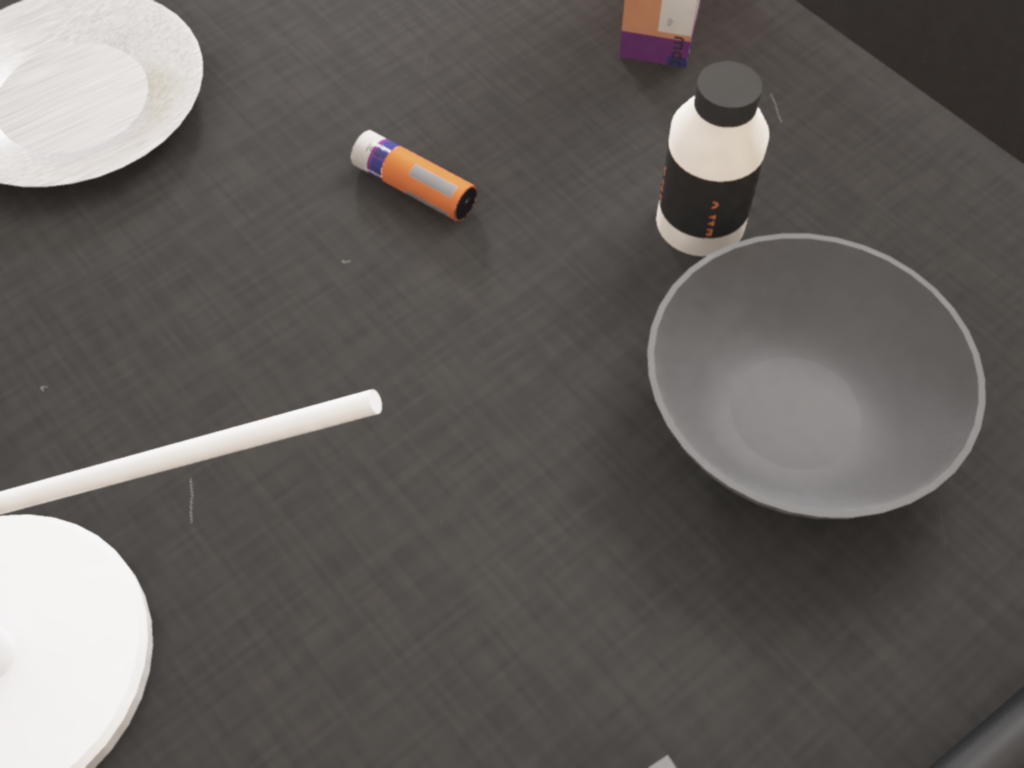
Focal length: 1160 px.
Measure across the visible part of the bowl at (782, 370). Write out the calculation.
Physical span ~ 14.9 cm
Edge pixels: (648, 348), (984, 404)
Span in pixels = sqrt((984 - 648)**2 + (404 - 348)**2) = 341 px
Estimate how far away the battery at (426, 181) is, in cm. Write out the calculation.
Physical span ~ 7.4 cm
Edge pixels: (355, 143), (471, 206)
Span in pixels = sqrt((471 - 355)**2 + (206 - 143)**2) = 132 px
Depth = focal length * physical span / span in pixels = 1160 * 7.4 / 132 = 65.0 cm
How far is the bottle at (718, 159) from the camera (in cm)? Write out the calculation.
Physical span ~ 4.5 cm
Edge pixels: (668, 147), (760, 170)
Span in pixels = sqrt((760 - 668)**2 + (170 - 147)**2) = 95 px
Depth = focal length * physical span / span in pixels = 1160 * 4.5 / 95 = 54.9 cm
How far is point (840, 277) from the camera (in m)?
0.568
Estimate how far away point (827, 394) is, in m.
0.564
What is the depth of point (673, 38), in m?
0.668
